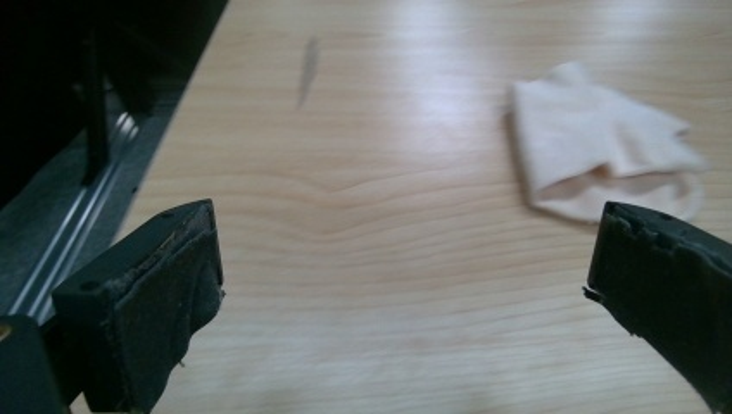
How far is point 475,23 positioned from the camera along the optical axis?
301mm

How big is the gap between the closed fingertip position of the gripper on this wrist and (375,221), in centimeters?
5.6

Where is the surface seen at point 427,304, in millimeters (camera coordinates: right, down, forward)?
(23, 37, 141)

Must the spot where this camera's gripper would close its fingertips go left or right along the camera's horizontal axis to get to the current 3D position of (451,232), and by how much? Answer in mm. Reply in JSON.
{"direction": "right", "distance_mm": 27}

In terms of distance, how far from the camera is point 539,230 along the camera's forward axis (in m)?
0.17

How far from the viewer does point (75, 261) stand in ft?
3.03

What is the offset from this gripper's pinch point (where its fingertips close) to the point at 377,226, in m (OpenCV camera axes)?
(-0.005, 0.007, 0.053)

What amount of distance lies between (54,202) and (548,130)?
1.28 m

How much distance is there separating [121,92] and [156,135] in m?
0.17

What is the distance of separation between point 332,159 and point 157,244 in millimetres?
131

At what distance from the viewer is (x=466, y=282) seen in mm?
148

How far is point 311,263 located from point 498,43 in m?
0.23

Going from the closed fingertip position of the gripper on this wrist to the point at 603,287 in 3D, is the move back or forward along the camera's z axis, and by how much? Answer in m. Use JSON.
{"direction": "back", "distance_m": 0.027}

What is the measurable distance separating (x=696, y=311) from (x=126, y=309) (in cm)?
9.5

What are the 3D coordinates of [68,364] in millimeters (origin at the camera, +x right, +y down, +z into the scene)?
(-44, 23, 55)

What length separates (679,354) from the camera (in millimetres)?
69

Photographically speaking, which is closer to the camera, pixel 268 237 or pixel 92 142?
pixel 268 237

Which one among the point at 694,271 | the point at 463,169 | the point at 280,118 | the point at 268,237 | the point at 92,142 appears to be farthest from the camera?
the point at 92,142

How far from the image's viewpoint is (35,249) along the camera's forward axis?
3.079 feet

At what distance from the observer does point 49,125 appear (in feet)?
3.31

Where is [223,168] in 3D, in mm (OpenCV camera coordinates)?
(-71, -19, 185)

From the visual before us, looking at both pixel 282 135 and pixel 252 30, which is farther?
pixel 252 30

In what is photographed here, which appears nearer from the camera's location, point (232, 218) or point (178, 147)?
point (232, 218)

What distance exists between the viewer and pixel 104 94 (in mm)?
1105

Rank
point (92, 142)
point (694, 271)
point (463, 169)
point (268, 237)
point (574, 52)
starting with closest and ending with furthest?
point (694, 271) < point (268, 237) < point (463, 169) < point (574, 52) < point (92, 142)

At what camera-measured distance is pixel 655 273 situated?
0.07m

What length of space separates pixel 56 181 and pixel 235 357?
1291 mm
